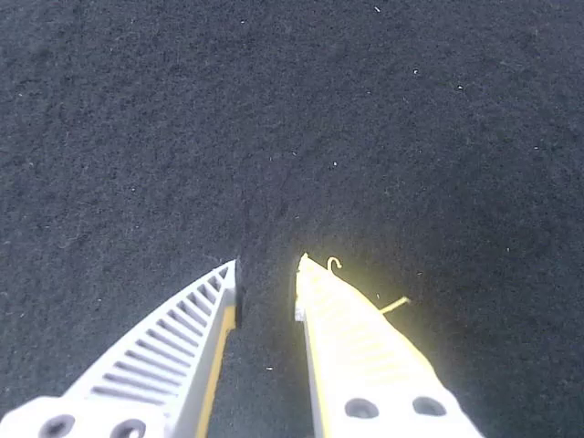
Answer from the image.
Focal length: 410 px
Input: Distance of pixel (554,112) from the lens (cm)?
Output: 20.2 cm
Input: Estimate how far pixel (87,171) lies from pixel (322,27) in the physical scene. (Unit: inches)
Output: 5.5 in
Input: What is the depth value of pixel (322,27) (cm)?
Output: 22.3 cm
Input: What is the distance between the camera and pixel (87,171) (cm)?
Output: 18.7 cm
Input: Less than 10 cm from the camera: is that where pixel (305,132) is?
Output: no
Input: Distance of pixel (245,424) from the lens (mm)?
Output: 147 mm
